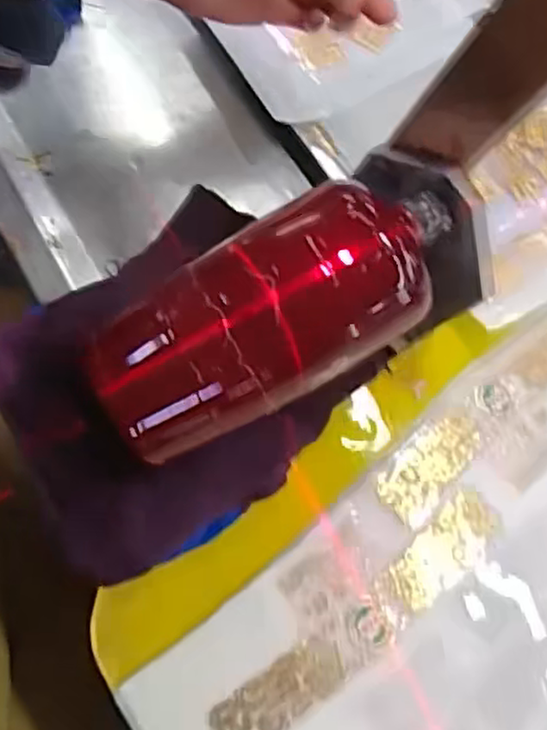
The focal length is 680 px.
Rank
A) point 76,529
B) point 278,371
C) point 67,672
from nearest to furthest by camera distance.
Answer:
1. point 278,371
2. point 76,529
3. point 67,672

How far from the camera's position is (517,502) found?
443mm

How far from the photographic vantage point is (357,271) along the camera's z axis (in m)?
0.32

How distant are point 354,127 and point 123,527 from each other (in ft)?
1.01

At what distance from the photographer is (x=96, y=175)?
0.45 m

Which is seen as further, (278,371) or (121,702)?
(121,702)

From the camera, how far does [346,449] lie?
42.5cm

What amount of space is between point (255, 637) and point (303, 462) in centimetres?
9.1

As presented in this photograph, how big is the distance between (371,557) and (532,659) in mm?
90

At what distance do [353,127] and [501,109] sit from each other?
0.19m

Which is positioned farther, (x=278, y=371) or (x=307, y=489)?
(x=307, y=489)

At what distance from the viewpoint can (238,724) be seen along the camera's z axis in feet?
1.27

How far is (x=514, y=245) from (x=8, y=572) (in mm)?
403

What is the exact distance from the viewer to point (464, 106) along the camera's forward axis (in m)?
0.31

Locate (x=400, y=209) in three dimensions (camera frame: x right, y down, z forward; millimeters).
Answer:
(63, -82, 352)

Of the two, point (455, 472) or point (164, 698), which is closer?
point (164, 698)

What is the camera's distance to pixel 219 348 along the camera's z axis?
0.32 m

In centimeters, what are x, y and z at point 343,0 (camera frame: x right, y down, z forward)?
(4.1, -20.8, 36.6)

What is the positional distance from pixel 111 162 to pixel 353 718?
0.35 metres

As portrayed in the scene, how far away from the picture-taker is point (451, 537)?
430 mm

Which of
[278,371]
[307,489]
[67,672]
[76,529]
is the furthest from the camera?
[67,672]

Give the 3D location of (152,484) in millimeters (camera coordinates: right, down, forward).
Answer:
(-66, 59, 374)

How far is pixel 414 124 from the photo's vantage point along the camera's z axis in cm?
34.4
